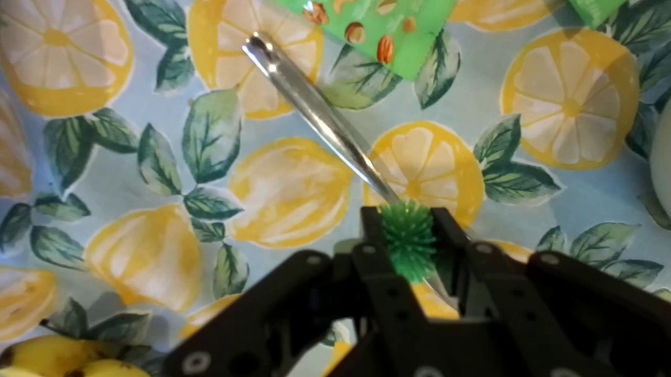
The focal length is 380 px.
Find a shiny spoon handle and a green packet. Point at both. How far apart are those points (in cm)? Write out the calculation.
Shiny spoon handle: pixel (304, 97), depth ≈ 21.6 cm
Green packet: pixel (390, 28), depth ≈ 20.0 cm
Offset in the image plane ≈ 5.6 cm
Depth offset = 21.6 − 20.0 = 1.6 cm
Total distance = √(offset in the image plane² + depth offset²) = √(5.6² + 1.6²) = 5.8 cm
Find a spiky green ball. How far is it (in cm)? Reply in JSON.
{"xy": [406, 216], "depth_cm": 16.3}
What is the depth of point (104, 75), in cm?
21.8
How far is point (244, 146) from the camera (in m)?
0.225
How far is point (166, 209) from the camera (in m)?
0.236
